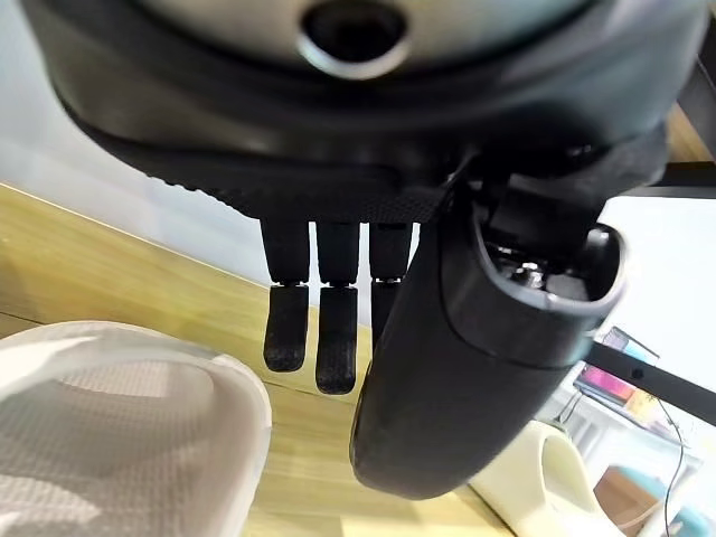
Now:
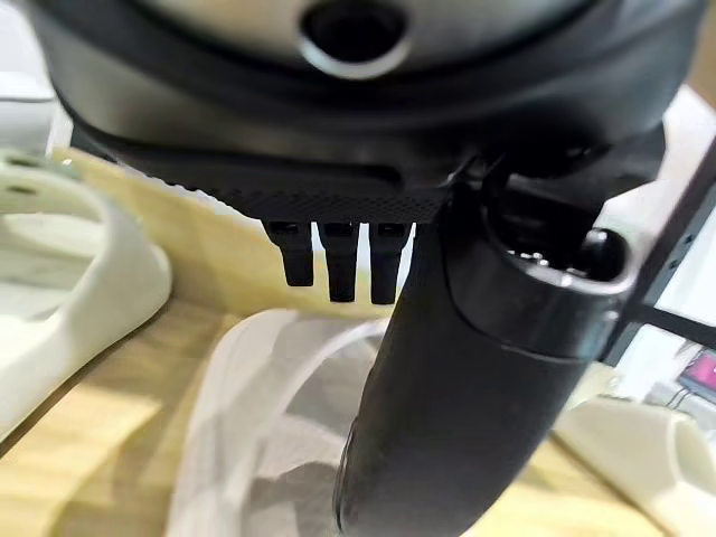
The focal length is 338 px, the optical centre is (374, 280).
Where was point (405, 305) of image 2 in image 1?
on the gripper
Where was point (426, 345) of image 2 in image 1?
on the gripper
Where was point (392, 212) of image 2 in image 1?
on the gripper
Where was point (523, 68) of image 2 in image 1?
on the gripper
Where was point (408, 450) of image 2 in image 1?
on the gripper
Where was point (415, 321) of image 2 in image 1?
on the gripper
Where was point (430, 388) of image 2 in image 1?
on the gripper
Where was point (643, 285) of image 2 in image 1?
hidden
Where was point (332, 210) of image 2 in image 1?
on the gripper
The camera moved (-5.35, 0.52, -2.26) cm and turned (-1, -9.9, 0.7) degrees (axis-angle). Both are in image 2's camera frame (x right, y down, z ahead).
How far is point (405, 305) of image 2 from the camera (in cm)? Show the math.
Same point in image 1: it moves with the camera, so can't triangulate
Depth ≈ 6.7 cm
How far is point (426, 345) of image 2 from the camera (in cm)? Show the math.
Same point in image 1: it moves with the camera, so can't triangulate
Depth ≈ 6.1 cm
